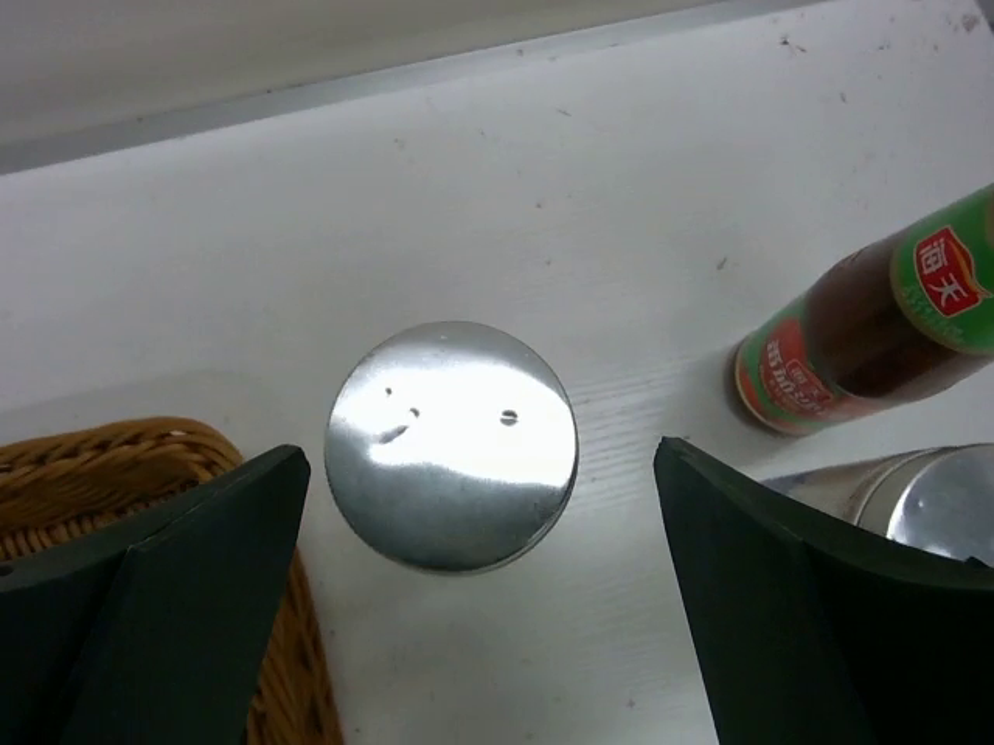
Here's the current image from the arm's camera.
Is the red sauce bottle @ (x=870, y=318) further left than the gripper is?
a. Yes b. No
b
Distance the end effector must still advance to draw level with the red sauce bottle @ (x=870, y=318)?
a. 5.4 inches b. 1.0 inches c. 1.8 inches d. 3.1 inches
c
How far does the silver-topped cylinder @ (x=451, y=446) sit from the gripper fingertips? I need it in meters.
0.013 meters
